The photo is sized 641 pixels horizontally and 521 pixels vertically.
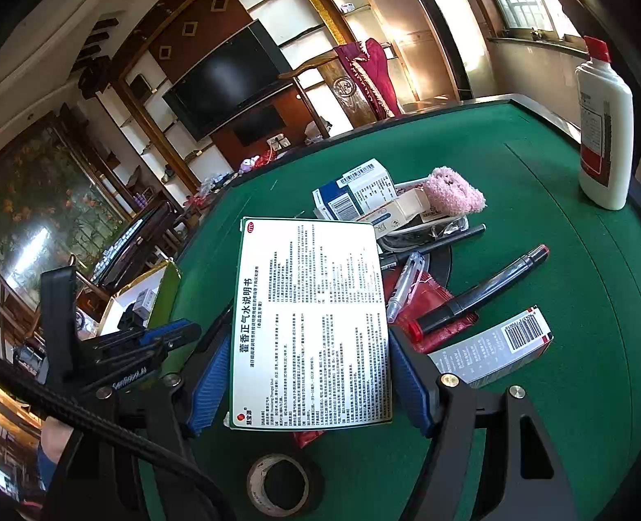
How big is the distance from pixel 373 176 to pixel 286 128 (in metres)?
2.19

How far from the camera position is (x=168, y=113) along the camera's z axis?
6.482ft

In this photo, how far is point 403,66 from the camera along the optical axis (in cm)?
142.4

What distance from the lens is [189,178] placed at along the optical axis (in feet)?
8.24

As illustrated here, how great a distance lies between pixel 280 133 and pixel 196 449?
7.793ft

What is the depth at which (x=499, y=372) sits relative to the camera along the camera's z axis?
0.11m

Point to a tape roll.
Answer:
(276, 483)

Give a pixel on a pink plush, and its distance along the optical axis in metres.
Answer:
[454,195], 0.187 metres

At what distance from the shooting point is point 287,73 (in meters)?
0.88

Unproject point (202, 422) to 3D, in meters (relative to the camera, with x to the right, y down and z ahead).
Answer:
(-0.039, 0.054, 0.065)

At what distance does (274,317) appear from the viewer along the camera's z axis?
0.10 metres

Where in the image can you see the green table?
[547, 406]

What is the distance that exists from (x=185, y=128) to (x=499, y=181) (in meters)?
2.80

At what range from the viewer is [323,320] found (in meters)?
0.11

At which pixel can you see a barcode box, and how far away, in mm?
(497, 346), 114 mm

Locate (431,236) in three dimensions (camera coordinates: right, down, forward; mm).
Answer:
(102, -22, 217)

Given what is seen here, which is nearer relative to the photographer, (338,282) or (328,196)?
(338,282)

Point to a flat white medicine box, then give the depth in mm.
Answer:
(311,320), 106 mm

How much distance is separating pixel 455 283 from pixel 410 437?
127mm

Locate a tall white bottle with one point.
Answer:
(604, 131)

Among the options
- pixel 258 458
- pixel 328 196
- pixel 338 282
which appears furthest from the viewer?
pixel 328 196

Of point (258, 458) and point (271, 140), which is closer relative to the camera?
point (258, 458)

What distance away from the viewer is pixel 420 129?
428 millimetres
